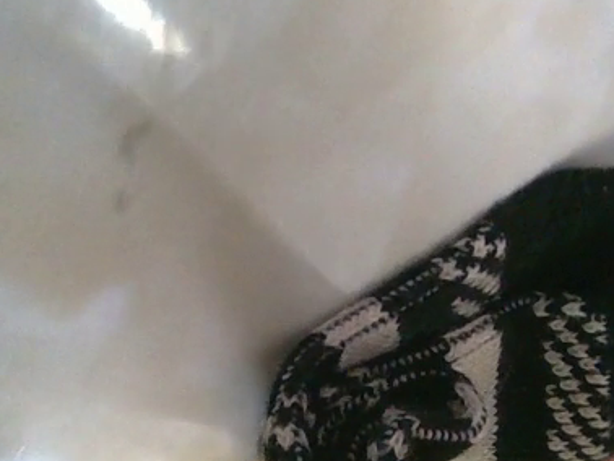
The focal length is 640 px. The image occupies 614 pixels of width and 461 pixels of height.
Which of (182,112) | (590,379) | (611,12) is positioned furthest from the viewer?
(590,379)

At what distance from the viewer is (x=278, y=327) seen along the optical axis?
79 millimetres

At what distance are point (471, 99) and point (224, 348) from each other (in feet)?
0.134

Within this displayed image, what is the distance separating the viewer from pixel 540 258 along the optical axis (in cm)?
9.3

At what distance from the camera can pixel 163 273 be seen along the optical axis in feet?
0.212

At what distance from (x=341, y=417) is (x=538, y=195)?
0.041 meters

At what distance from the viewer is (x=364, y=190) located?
7.3cm

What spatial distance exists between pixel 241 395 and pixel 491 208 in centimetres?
4.3

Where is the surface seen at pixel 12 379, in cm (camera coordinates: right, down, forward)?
(-2.9, 1.5, 6.2)

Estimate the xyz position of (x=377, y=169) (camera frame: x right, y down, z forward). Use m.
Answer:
(0.008, -0.007, 0.072)

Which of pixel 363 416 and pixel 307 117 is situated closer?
pixel 307 117

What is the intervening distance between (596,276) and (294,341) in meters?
0.051

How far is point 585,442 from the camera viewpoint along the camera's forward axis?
104 millimetres

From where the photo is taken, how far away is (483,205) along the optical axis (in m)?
0.087

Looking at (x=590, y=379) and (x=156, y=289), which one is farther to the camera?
(x=590, y=379)

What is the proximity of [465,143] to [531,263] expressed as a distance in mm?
26

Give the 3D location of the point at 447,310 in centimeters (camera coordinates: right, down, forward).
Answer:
(2.0, 1.1, 9.0)

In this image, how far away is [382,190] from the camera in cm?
7.5

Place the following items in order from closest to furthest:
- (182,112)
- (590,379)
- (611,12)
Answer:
1. (182,112)
2. (611,12)
3. (590,379)

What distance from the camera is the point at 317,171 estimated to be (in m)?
0.068

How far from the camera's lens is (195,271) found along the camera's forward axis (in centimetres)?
6.7

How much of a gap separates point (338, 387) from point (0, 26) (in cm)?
5.9

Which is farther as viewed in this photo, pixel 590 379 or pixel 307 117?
pixel 590 379
